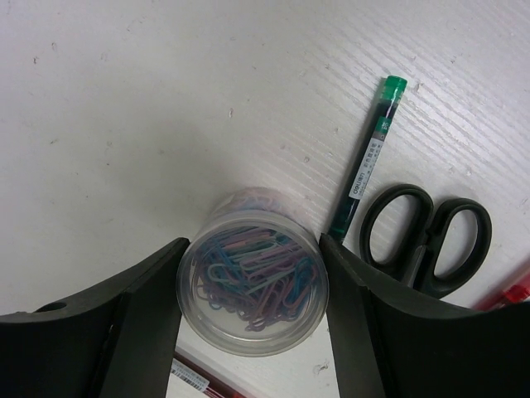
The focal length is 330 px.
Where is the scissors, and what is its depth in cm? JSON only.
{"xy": [412, 263], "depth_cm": 17.0}
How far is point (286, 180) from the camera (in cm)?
16.7
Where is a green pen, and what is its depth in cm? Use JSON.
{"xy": [394, 86], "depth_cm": 15.0}
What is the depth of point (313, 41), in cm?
15.1
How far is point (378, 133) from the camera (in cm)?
15.6
